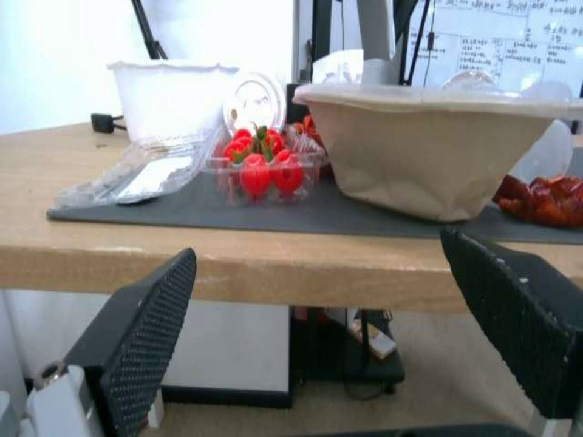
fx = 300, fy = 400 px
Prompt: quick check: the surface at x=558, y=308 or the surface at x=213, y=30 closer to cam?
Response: surface at x=558, y=308

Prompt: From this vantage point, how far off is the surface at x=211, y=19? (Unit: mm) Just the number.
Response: 715

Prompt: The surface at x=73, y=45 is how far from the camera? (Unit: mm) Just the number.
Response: 738

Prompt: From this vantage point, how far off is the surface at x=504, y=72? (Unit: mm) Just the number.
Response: 2355

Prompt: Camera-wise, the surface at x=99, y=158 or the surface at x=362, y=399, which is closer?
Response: surface at x=99, y=158

